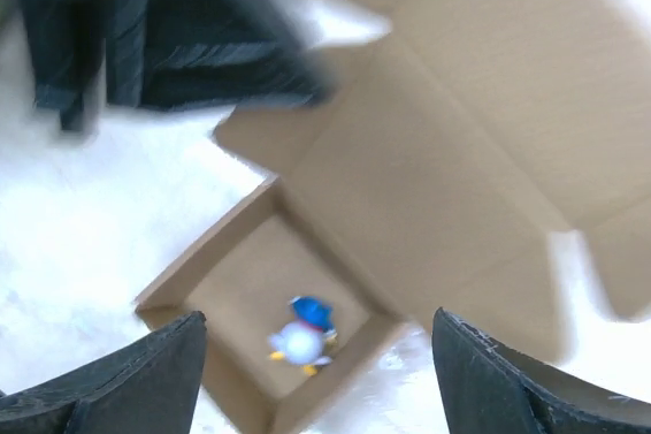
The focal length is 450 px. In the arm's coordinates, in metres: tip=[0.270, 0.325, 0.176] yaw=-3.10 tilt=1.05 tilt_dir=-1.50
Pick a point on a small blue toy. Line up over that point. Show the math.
Small blue toy: at (301, 342)
Going straight down, the gripper lands at: (329, 333)
Gap right in the image ≈ -0.017 m
Gap up in the image ≈ -0.006 m
Image right, in the arm's axes = (cos(yaw), sin(yaw)) = (cos(-3.10), sin(-3.10)) = (-0.999, -0.042)
Image up, in the arm's axes = (-sin(yaw), cos(yaw)) = (0.042, -0.999)
Move = gap right · image right + gap up · image up = -0.017 · (-0.999, -0.042) + (-0.006) · (0.042, -0.999) = (0.017, 0.007) m
Goal = tip + move = (0.270, 0.325) + (0.017, 0.007) = (0.287, 0.332) m
Distance to move = √(0.017² + 0.007²) = 0.018 m
Lined up to begin with (within 0.02 m)? 0.018 < 0.02, so yes
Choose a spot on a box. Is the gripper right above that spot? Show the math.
Box: at (513, 114)
Going straight down, the gripper lands at: (329, 333)
Gap right in the image ≈ 0.066 m
Gap up in the image ≈ 0.069 m
Image right, in the arm's axes = (cos(yaw), sin(yaw)) = (cos(-3.10), sin(-3.10)) = (-0.999, -0.042)
Image up, in the arm's axes = (-sin(yaw), cos(yaw)) = (0.042, -0.999)
Move = gap right · image right + gap up · image up = 0.066 · (-0.999, -0.042) + 0.069 · (0.042, -0.999) = (-0.063, -0.072) m
Goal = tip + move = (0.270, 0.325) + (-0.063, -0.072) = (0.207, 0.253) m
Distance to move = √((-0.063)² + (-0.072)²) = 0.096 m
Lined up (within 0.02 m)? 0.096 ≥ 0.02, so no
